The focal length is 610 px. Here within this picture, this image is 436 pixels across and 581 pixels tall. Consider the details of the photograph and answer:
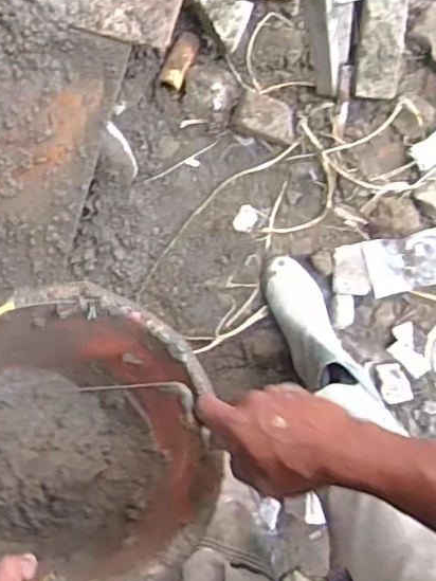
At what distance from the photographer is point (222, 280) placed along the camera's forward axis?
1.280 m

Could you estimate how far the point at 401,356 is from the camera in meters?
1.328

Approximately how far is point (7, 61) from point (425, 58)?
0.853 meters

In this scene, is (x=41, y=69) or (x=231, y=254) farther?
(x=231, y=254)

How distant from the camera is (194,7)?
115.9 centimetres

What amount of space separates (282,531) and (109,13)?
1095 millimetres

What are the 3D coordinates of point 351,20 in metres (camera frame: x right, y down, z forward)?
(0.275, -0.558, 1.216)

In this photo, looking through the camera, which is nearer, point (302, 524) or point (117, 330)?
point (117, 330)

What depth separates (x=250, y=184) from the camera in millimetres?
1272

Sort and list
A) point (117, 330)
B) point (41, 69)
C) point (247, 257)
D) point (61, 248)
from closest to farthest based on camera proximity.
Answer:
point (117, 330)
point (41, 69)
point (61, 248)
point (247, 257)

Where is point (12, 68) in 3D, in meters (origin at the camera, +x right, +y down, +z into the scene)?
(-0.377, -0.409, 1.047)

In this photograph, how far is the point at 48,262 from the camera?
1.165 metres

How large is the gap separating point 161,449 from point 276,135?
75.1 cm

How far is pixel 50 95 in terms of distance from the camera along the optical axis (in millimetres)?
1064

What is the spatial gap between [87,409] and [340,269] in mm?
715

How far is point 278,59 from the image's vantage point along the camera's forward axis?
4.090 ft

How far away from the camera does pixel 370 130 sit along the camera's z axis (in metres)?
1.258

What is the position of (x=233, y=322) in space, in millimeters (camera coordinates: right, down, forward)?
(28, 57, 1278)

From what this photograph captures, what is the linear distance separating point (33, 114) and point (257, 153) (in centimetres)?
46.4

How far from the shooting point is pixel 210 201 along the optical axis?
1.264 metres

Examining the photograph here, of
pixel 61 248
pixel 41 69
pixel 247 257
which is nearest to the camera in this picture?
pixel 41 69

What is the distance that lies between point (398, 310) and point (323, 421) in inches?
33.77
